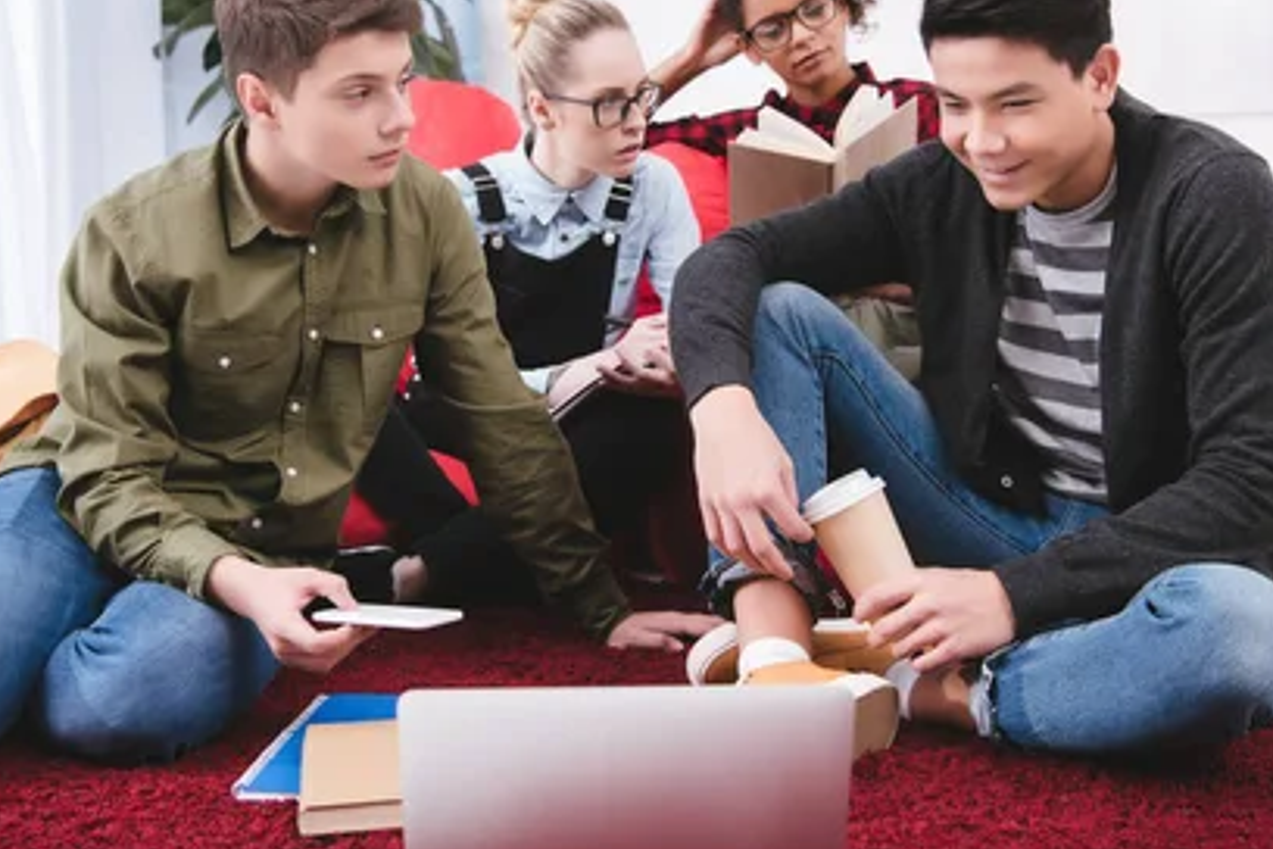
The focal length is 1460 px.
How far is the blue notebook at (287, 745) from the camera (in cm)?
120.3
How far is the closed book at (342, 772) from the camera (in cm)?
106.9
